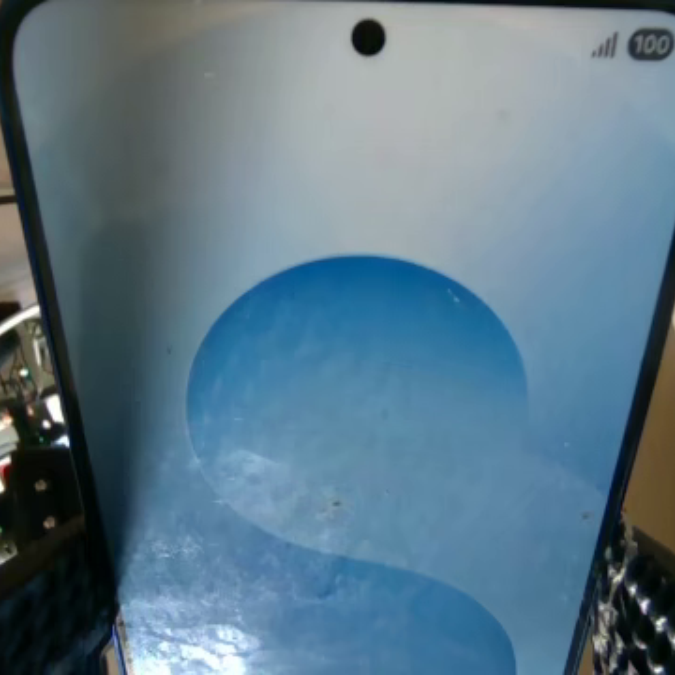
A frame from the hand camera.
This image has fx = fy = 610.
Robot, is the phone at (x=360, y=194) under 10 cm from your finger tips?
=> yes
